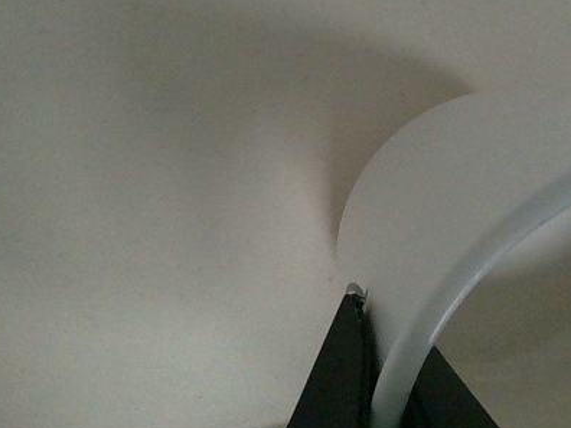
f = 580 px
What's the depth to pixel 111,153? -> Close to 15.6 cm.
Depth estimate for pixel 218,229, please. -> Its depth is about 16.4 cm.
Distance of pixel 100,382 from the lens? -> The depth is 17.0 cm.
